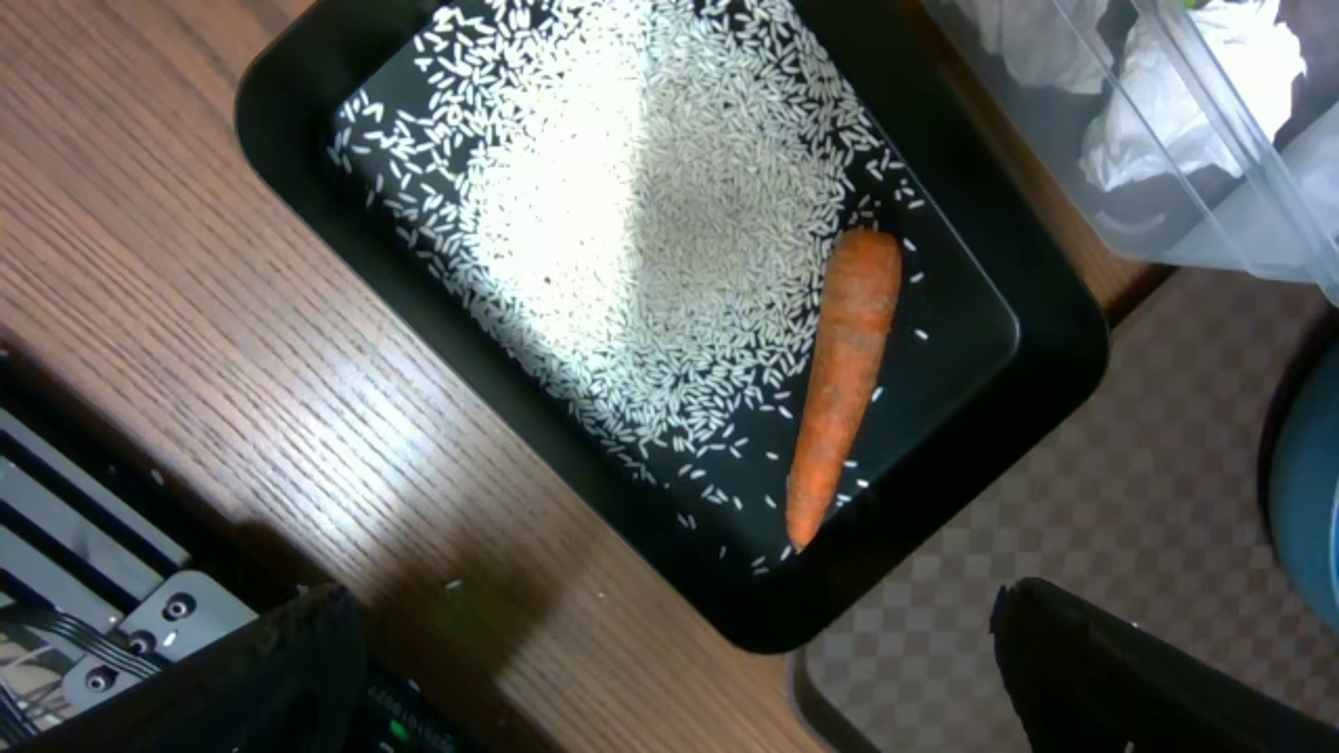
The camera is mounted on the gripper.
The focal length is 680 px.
Say the black tray seen at column 969, row 406 is blown leftward. Does it drift toward the edge or the middle of the image?
Answer: The middle.
Scanning sideways across the image, starting from which edge, left or right, would the black tray seen at column 969, row 406 turn up sooner?
Answer: Right.
